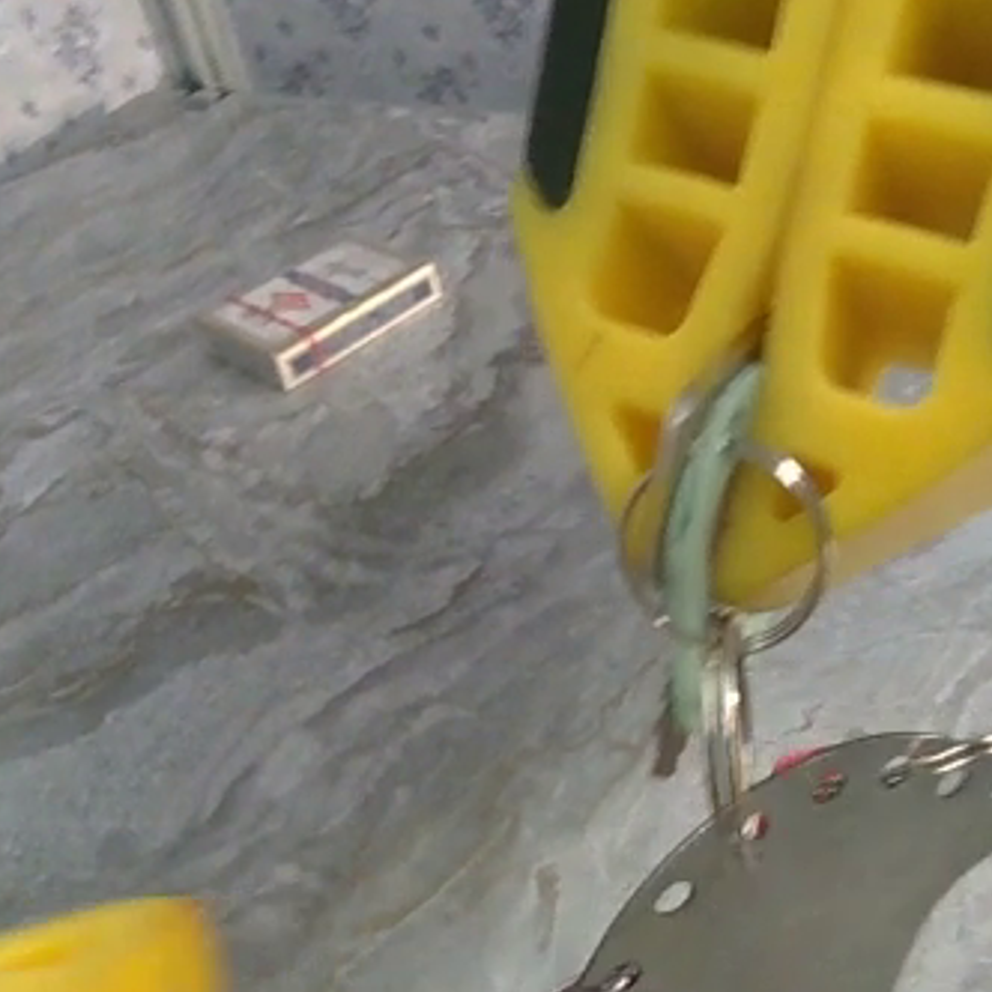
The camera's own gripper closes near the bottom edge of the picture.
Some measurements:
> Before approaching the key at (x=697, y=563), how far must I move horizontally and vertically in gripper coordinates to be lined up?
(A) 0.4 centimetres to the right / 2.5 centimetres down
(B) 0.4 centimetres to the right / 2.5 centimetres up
(B) 0.4 centimetres to the right / 2.5 centimetres up
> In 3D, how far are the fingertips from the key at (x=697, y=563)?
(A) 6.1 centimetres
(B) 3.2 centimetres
(B) 3.2 centimetres
